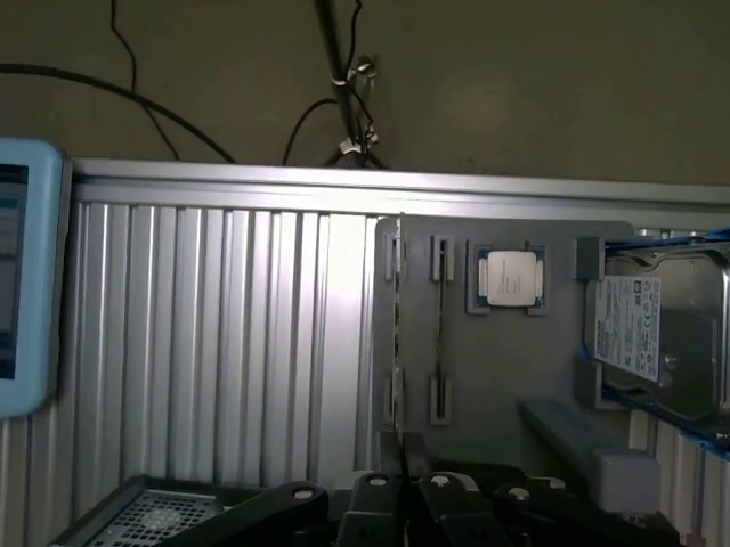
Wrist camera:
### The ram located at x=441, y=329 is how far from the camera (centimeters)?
35.3 centimeters

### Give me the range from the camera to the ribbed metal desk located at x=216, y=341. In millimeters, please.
371 millimeters

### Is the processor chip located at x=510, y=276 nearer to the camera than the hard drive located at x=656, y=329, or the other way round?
the hard drive

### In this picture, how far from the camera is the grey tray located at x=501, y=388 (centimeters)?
35.6 centimeters

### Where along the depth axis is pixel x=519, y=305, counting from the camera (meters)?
0.343 meters

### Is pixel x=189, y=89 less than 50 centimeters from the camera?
no

